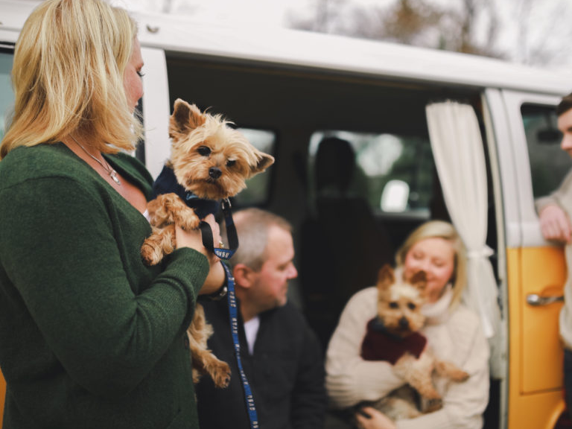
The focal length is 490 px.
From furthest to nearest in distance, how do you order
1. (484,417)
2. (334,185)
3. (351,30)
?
(351,30)
(334,185)
(484,417)

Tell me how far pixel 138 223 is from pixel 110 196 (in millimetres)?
157

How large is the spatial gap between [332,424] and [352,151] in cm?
241

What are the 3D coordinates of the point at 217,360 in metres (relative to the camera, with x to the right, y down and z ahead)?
(-0.27, 0.58, 1.97)

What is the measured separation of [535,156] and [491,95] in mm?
460

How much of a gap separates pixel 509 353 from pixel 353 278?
5.97 ft

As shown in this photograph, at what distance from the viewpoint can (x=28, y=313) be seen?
1.16m

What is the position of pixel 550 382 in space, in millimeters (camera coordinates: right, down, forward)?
(1367, 869, 2491)

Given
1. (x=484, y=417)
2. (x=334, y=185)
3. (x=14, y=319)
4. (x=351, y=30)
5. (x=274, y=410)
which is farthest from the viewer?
(x=351, y=30)

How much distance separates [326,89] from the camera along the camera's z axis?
3710mm

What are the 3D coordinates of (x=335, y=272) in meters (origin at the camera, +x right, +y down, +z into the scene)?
(0.45, 0.52, 4.38)

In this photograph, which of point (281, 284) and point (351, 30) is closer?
point (281, 284)

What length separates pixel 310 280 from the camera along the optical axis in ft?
15.4

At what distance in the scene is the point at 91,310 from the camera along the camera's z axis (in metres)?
1.02

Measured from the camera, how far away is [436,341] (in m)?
2.67

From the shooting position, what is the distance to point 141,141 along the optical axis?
204cm

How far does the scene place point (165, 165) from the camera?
1607 millimetres

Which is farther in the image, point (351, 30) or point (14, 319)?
point (351, 30)

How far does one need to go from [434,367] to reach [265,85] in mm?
2294

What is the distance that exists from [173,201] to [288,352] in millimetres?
1195

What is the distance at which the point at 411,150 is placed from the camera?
602 cm

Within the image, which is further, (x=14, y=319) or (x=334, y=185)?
(x=334, y=185)

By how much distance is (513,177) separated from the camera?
2562 millimetres
